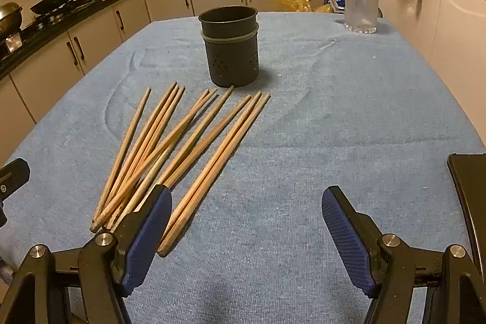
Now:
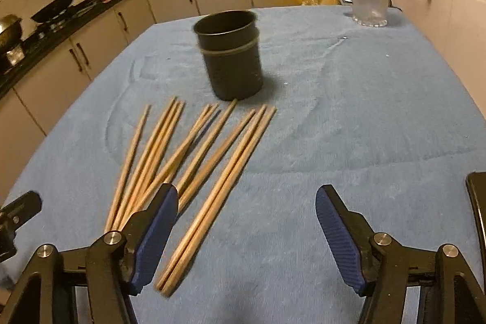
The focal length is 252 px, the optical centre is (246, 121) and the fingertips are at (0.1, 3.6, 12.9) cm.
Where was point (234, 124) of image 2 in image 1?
[231, 107]
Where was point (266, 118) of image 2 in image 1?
[261, 103]
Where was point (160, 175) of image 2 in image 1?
[159, 147]
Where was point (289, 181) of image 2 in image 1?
[282, 154]
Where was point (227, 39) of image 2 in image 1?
[229, 28]
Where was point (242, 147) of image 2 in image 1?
[238, 126]
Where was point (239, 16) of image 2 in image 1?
[240, 11]
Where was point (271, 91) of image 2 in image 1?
[266, 81]
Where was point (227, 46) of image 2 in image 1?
[228, 34]
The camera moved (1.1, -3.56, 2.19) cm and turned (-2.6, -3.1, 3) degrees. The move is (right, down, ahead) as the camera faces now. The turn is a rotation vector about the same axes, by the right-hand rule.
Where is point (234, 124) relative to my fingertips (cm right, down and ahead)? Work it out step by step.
Match in image 1: (231, 107)
Lens distortion: small
Corrected for the turn = (231, 107) rotated by (2.6, 3.1, -3) degrees = (244, 96)
Disparity in y = 96 - 124 = -28 px
Pixels from centre = 96 - 121 = -25 px
Depth = (focal length * move down - pixels from centre * move ahead) / disparity = (252 * (-3.56) - (-25) * 2.19) / (-28) = (-897.12 - (-54.75)) / (-28) = -842.37 / (-28) = 30.1 cm
Right of the camera = (x - centre x) * depth / focal length = (234 - 246) * 30.1 / 252 = -1.4 cm
Down from the camera = (y - centre y) * depth / focal length = (124 - 121) * 30.1 / 252 = 0.4 cm
Offset = (right, down, depth) - fingertips = (-1.4, 0.4, 30.1) - (0.1, 3.6, 12.9) = (-1.5, -3.2, 17.2) cm
If I closed now, would that point be between the fingertips? no
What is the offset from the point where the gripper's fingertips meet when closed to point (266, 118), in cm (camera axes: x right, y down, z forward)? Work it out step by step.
Match in image 1: (261, 103)
Lens distortion: small
Corrected for the turn = (261, 103) rotated by (2.6, 3.1, -3) degrees = (274, 90)
Disparity in y = 90 - 118 = -28 px
Pixels from centre = 90 - 121 = -31 px
Depth = (focal length * move down - pixels from centre * move ahead) / disparity = (252 * (-3.56) - (-31) * 2.19) / (-28) = (-897.12 - (-67.89)) / (-28) = -829.23 / (-28) = 29.6 cm
Right of the camera = (x - centre x) * depth / focal length = (266 - 246) * 29.6 / 252 = 2.3 cm
Down from the camera = (y - centre y) * depth / focal length = (118 - 121) * 29.6 / 252 = -0.4 cm
Offset = (right, down, depth) - fingertips = (2.3, -0.4, 29.6) - (0.1, 3.6, 12.9) = (2.2, -4.0, 16.7) cm
If I closed now, would that point be between the fingertips? no
